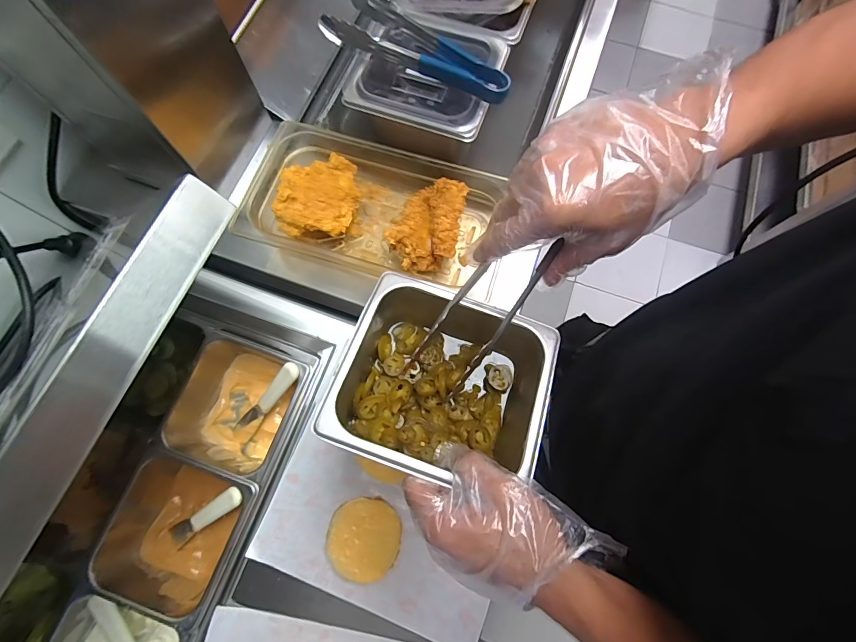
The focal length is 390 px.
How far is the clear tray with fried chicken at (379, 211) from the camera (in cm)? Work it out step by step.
Opposite edges: (254, 176), (478, 236)
Real span ≈ 30.1 cm
Apparent span = √((478 − 254)² + (236 − 176)²) = 232 px
Depth = focal length × real span / apparent span = 390 × 30.1 / 232 = 50.6 cm
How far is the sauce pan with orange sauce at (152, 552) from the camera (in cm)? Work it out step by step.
Opposite edges: (200, 468), (135, 604)
Real span ≈ 20.3 cm
Apparent span = √((200 − 135)² + (604 − 468)²) = 151 px
Depth = focal length × real span / apparent span = 390 × 20.3 / 151 = 52.4 cm
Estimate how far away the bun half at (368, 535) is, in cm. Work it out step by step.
Opposite edges: (363, 497), (363, 584)
Real span ≈ 11.2 cm
Apparent span = 584 − 497 = 87 px
Depth = focal length × real span / apparent span = 390 × 11.2 / 87 = 50.2 cm
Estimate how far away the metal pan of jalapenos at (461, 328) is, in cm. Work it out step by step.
Opposite edges: (344, 353), (542, 426)
Real span ≈ 19.1 cm
Apparent span = √((542 − 344)² + (426 − 353)²) = 211 px
Depth = focal length × real span / apparent span = 390 × 19.1 / 211 = 35.3 cm
